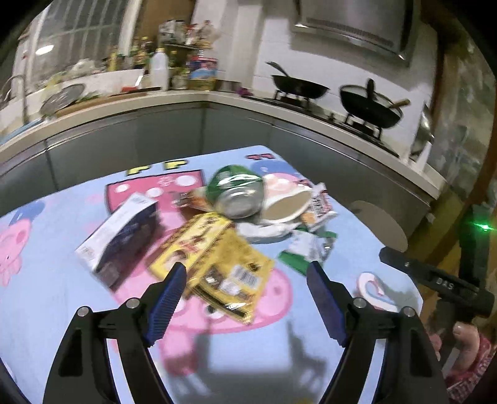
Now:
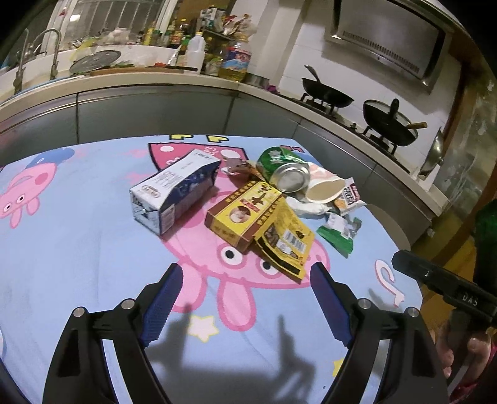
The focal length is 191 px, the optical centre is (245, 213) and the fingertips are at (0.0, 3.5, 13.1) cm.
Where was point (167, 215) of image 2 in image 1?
[107, 271]
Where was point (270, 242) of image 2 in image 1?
[211, 285]
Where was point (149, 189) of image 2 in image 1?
[88, 250]
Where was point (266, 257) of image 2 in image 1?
[209, 301]
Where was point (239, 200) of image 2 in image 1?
[177, 242]
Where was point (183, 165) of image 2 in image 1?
[118, 216]
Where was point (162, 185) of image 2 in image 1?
[98, 244]
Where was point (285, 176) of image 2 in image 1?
[232, 203]
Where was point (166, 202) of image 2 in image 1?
[101, 262]
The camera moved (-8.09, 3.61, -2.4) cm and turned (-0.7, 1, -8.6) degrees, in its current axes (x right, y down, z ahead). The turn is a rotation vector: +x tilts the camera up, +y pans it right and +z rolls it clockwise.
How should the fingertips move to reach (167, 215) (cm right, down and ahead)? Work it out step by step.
Same point in image 1: (107, 271)
Lens distortion: too large to triangulate
Depth by eye ≈ 18.0 cm
Right of the camera ≈ -7.8 cm
Down from the camera ≈ 0.2 cm
From the fingertips = (right, down, depth) - fingertips = (-7.8, 0.2, 18.0) - (0.0, 3.5, 13.1) = (-7.8, -3.3, 4.9) cm
Is that point where the fingertips would close? no
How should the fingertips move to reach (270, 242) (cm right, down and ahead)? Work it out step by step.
Same point in image 1: (211, 285)
Lens distortion: small
With the camera's turn undone = (211, 285) rotated by (0.7, -1, 8.6) degrees = (197, 276)
Parallax in x = 197 - 270 = -73 px
Pixels from centre = 197 - 245 = -48 px
Depth = (focal length · move right - pixels from centre · move ahead) / parallax = (191 · (-8.09) - (-48) · (-2.4)) / (-73) = (-1545.19 - 115.2) / (-73) = -1660.39 / (-73) = 22.7 cm
Right of the camera = (x - centre x) · depth / focal length = (270 - 245) · 22.7 / 191 = 3.0 cm
Down from the camera = (y - centre y) · depth / focal length = (242 - 213) · 22.7 / 191 = 3.4 cm
From the fingertips = (right, down, depth) - fingertips = (3.0, 3.4, 22.7) - (0.0, 3.5, 13.1) = (3.0, -0.1, 9.6) cm
Is that point where the fingertips would close? no
